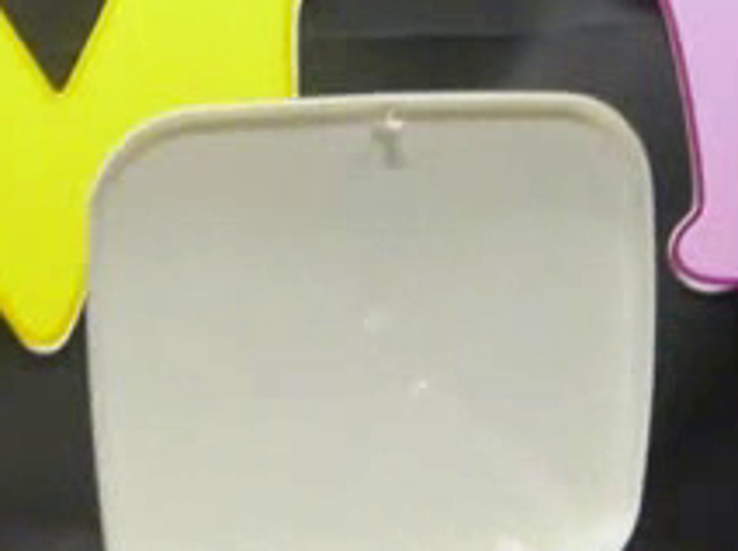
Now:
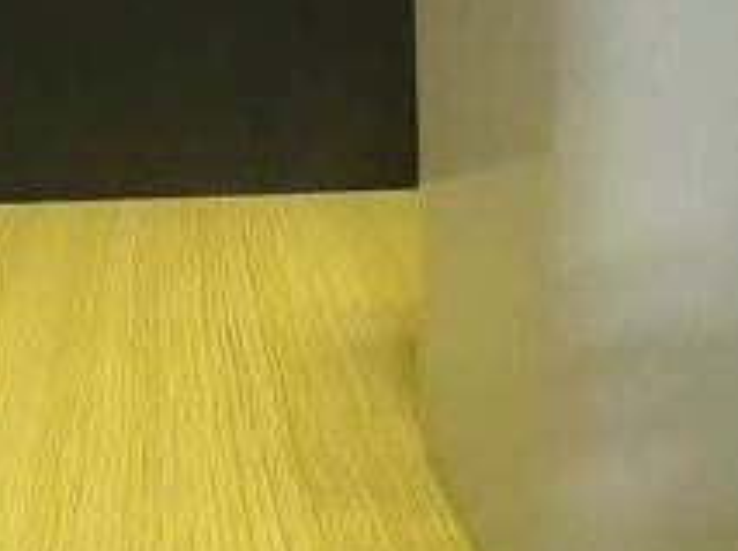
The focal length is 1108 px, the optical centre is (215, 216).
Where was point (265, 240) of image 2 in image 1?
out of view
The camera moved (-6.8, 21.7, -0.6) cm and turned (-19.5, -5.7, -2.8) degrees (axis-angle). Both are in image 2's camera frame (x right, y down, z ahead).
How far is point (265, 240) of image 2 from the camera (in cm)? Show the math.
Same point in image 1: out of view, so can't triangulate
Estimated depth ≈ 58.5 cm
